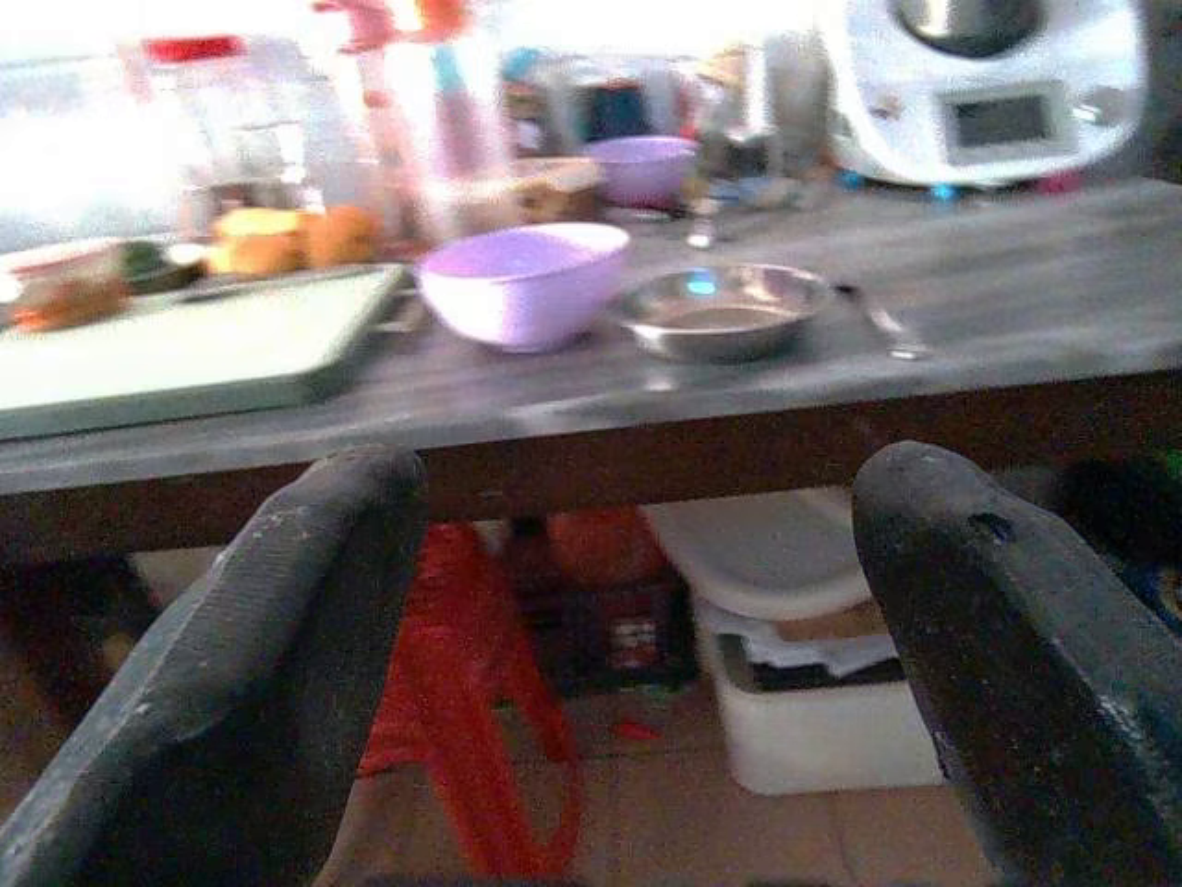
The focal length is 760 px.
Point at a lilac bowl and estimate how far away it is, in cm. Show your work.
Position in the image: (527, 287)
Endpoints: (426, 299), (619, 279)
Size in pixels = √((619 − 426)² + (299 − 279)²) = 194 px
Real size ≈ 12.4 cm
Distance from the camera = focal length × real size ÷ size in pixels = 760 × 12.4 ÷ 194 = 48.6 cm
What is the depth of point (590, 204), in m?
0.806
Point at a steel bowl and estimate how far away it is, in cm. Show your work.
Position in the image: (732, 313)
Endpoints: (614, 313), (817, 313)
Size in pixels = 817 − 614 = 203 px
Real size ≈ 13.0 cm
Distance from the camera = focal length × real size ÷ size in pixels = 760 × 13.0 ÷ 203 = 48.7 cm
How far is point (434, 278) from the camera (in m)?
0.468
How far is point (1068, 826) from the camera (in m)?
0.061
